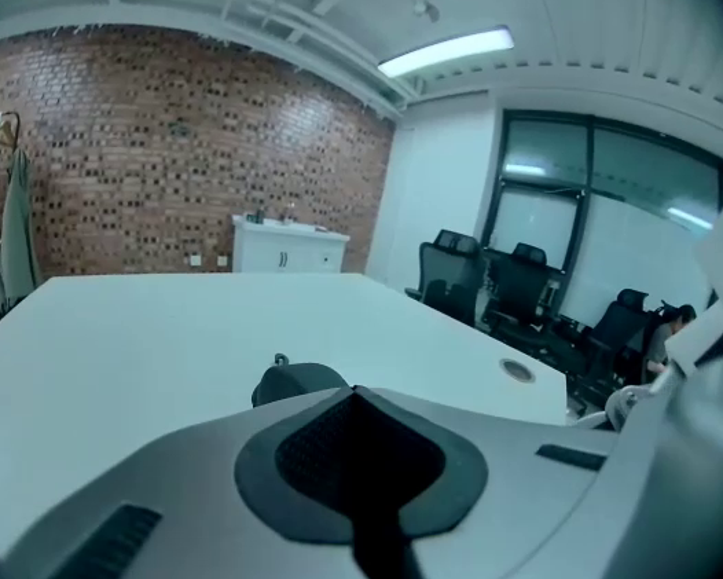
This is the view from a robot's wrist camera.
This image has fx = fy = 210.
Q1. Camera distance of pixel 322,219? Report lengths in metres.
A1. ~2.20 m

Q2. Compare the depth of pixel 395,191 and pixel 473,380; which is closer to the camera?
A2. Pixel 473,380

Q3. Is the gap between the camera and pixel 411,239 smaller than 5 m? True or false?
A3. True

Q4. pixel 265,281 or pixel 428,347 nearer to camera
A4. Pixel 428,347

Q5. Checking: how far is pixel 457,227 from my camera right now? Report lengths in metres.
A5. ~1.95 m

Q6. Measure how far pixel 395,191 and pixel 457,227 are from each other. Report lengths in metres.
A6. ~0.94 m

